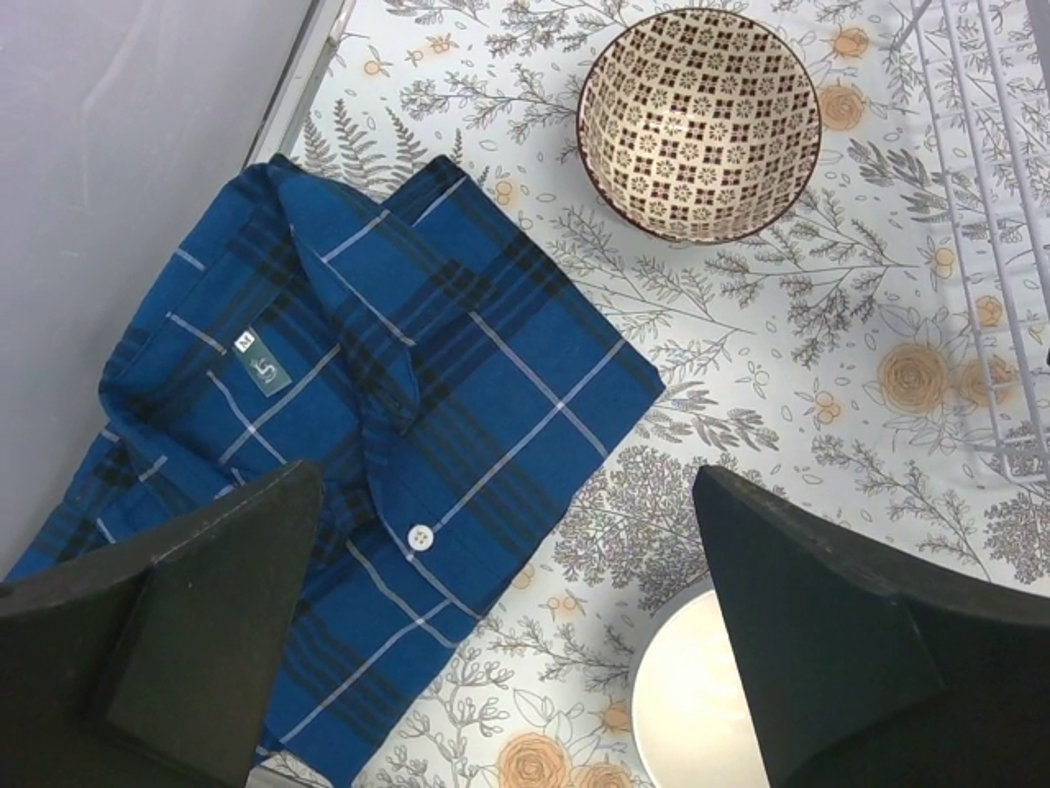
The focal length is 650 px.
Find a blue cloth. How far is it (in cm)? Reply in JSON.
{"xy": [461, 393], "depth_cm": 33.0}
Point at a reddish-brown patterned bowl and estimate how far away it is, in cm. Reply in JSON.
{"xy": [698, 122], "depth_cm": 35.4}
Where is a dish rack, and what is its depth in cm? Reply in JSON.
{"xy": [1011, 214], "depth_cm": 36.2}
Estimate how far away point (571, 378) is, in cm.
33.2
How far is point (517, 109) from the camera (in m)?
0.371
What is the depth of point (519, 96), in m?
0.371
